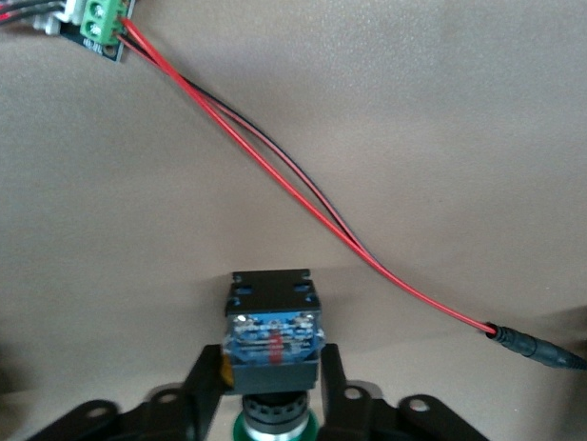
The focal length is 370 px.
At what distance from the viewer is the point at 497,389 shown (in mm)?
195

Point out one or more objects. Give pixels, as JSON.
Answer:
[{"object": "green-capped push-button", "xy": [276, 437]}]

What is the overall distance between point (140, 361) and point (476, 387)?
0.17 m

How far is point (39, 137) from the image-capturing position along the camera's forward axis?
124 millimetres

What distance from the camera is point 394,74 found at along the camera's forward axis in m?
0.13

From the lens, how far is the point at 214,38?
0.386 feet

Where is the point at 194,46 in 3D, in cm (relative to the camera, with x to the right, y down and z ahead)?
(-3.2, -5.6, 11.8)

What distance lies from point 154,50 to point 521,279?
17.6 centimetres

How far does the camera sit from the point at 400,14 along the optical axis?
12.0 centimetres

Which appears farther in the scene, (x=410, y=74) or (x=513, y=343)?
(x=513, y=343)

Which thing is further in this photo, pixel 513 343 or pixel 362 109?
pixel 513 343

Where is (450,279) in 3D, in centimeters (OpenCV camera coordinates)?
(7.0, 2.6, 16.4)

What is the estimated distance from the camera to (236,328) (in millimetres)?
131

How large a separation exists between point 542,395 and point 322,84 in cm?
20.7

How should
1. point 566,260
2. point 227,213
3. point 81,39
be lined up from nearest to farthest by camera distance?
point 81,39
point 227,213
point 566,260

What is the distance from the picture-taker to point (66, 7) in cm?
10.0

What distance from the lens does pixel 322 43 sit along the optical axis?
0.12 meters

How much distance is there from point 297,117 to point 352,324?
9.5 centimetres
